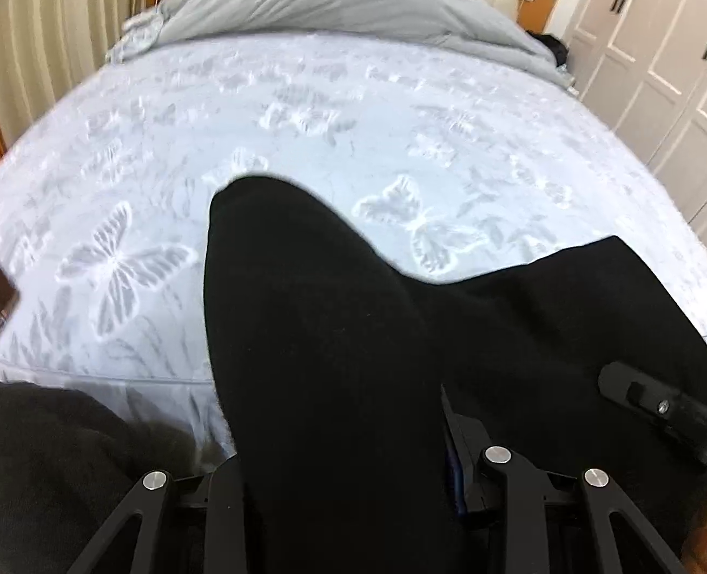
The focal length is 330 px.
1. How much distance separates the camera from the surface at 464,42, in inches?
It's 36.6 in away.
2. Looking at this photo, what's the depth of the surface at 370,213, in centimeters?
Around 33.9 cm.
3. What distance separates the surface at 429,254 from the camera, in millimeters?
The depth is 316 mm.
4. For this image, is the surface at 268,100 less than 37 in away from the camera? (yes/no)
Yes
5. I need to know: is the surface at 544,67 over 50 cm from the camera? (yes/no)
Yes
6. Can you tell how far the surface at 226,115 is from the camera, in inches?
Approximately 17.1 in.
